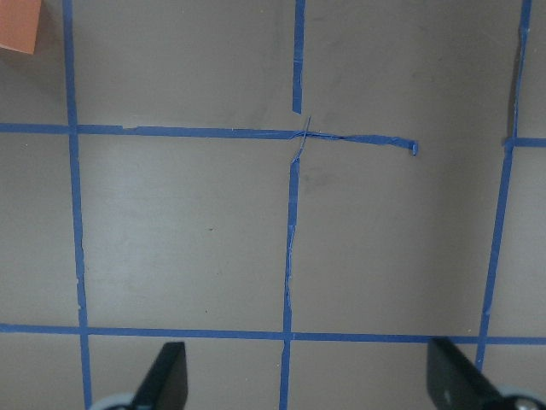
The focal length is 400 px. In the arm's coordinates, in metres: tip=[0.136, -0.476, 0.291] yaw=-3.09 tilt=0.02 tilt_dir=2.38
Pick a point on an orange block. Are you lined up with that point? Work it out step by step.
Orange block: pixel (20, 14)
Going straight down, the gripper lands at: (284, 226)
Error right in the picture ≈ -0.255 m
Error up in the picture ≈ 0.222 m
Picture right, in the arm's axes = (cos(yaw), sin(yaw)) = (cos(-3.09), sin(-3.09)) = (-0.999, -0.052)
Picture up, in the arm's axes = (-sin(yaw), cos(yaw)) = (0.052, -0.999)
Move = error right × picture right + error up × picture up = -0.255 × (-0.999, -0.052) + 0.222 × (0.052, -0.999) = (0.266, -0.209) m
Target = tip + move = (0.136, -0.476) + (0.266, -0.209) = (0.402, -0.685) m
Length of the move = √(0.266² + (-0.209)²) = 0.338 m
Lined up (within 0.02 m)? 0.338 ≥ 0.02, so no
